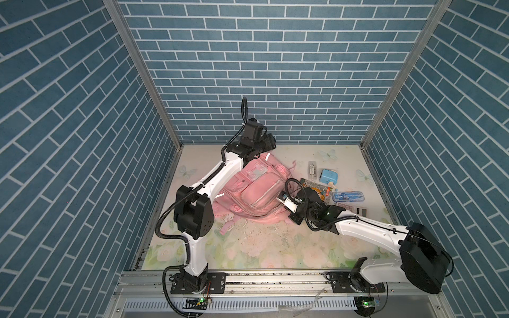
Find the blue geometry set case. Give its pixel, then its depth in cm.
(339, 196), 99.1 cm
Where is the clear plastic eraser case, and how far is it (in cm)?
(312, 165), 111.6 cm
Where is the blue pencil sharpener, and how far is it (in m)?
(327, 176), 1.025 m
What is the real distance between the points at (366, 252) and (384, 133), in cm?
64.0
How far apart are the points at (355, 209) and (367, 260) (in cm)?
30.6
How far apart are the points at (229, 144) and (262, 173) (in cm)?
39.0
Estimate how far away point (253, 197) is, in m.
0.95
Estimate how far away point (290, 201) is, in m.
0.74
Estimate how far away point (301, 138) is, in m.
1.25
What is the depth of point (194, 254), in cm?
57.8
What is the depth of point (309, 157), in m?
1.18
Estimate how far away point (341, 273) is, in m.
0.78
